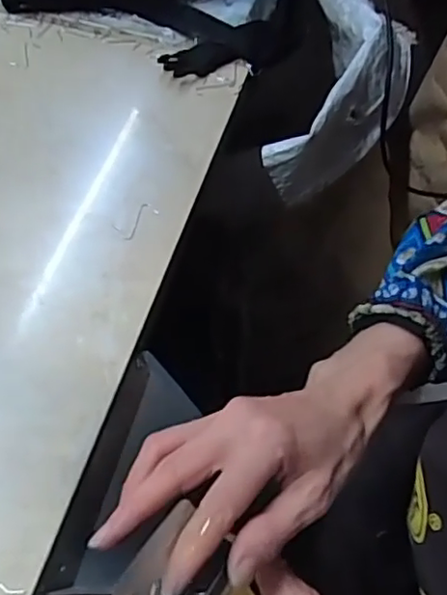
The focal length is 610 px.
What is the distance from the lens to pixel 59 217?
1.445 ft

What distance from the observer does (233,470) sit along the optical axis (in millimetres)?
284

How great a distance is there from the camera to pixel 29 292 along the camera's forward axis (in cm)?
39.5

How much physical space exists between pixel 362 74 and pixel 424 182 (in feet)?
1.938

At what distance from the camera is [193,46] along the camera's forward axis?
542 mm

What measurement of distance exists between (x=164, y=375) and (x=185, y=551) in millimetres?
132

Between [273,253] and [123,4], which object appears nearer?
[123,4]

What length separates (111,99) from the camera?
0.511 metres

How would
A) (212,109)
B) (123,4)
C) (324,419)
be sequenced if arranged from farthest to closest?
(123,4)
(212,109)
(324,419)

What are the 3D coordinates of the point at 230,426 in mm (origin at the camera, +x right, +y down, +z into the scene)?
(3, 65, 303)

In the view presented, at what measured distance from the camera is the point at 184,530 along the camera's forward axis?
11.02 inches

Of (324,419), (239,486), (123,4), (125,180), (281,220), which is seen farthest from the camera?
(281,220)

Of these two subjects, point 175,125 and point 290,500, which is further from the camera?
point 175,125

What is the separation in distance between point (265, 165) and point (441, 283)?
9.38 inches

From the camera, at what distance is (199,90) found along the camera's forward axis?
523mm

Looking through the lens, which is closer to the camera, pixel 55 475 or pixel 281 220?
pixel 55 475

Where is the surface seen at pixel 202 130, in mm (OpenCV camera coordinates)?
(-17, -135, 496)

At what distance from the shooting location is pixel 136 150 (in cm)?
47.7

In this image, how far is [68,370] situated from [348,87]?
370mm

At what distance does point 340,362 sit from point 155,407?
11.9 cm

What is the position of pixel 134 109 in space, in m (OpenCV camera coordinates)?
(-0.073, -0.155, 0.503)

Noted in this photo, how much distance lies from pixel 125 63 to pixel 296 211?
229 mm

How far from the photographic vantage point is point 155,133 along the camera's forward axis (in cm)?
49.0
